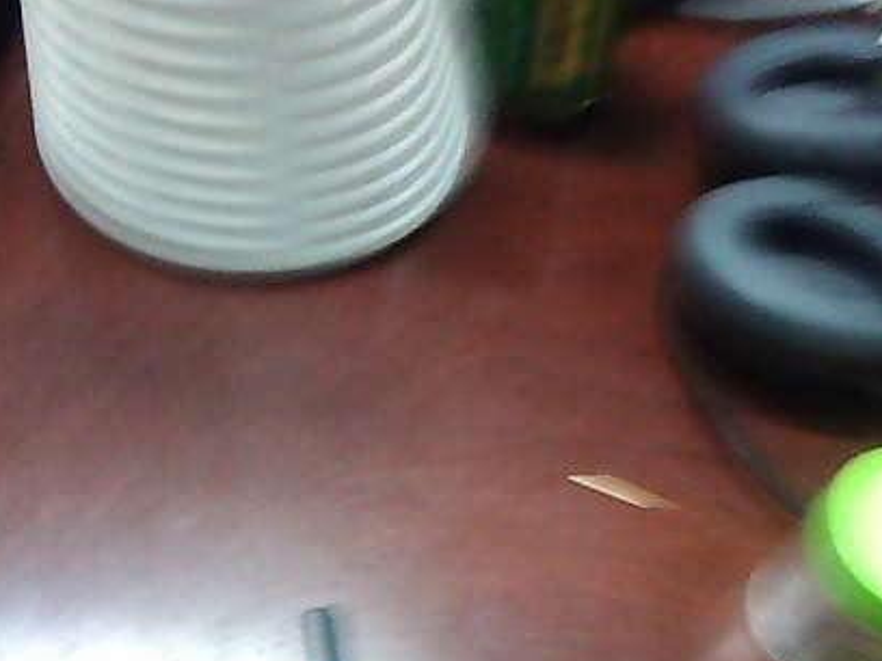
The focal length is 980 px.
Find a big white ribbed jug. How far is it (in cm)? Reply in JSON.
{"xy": [256, 91], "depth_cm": 30.5}
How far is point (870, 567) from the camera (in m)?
0.251
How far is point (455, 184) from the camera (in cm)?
38.5
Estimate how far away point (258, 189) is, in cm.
33.0
